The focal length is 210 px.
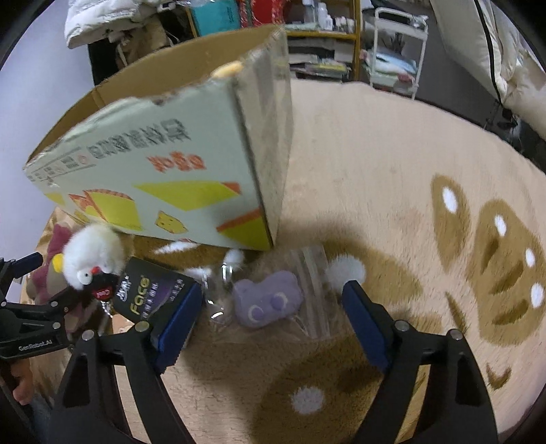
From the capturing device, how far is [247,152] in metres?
0.067

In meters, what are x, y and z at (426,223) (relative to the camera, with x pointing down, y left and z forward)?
(-0.003, -0.122, 0.135)

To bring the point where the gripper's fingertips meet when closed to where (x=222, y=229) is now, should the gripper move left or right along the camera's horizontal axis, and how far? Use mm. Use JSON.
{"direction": "left", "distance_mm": 29}

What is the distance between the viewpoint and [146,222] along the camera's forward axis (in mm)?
125

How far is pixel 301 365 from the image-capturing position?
104 millimetres

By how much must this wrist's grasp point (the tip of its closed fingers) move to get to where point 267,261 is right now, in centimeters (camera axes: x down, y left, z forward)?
(-1.4, 0.4, 0.7)

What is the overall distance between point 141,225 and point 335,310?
14.3 cm

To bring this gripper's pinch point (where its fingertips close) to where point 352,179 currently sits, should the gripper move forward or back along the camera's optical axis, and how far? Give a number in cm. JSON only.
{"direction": "forward", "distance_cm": 3.5}

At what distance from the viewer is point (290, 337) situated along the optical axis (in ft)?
0.372

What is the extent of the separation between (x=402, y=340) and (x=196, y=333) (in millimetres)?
119

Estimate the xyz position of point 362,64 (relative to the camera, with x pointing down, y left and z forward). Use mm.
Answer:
(-636, -355, 588)

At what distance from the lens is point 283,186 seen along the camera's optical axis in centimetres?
15.5

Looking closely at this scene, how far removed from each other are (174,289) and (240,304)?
0.136 feet

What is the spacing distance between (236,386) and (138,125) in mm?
142

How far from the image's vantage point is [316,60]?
0.680 m

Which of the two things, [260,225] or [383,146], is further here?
[383,146]

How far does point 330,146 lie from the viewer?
7.36 inches

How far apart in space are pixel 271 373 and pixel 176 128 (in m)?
0.131

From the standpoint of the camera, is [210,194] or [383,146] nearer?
[210,194]

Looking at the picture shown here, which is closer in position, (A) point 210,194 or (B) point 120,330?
(A) point 210,194

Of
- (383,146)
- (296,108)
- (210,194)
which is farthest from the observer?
(296,108)

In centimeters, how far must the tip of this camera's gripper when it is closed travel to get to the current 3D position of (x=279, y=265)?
1.4

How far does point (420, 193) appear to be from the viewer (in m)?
0.149

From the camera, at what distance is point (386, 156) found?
0.570ft

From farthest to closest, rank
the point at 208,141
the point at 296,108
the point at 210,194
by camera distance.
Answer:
the point at 296,108 → the point at 210,194 → the point at 208,141

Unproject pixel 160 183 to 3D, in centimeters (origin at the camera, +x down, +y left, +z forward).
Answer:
(-1.9, 5.0, 8.4)
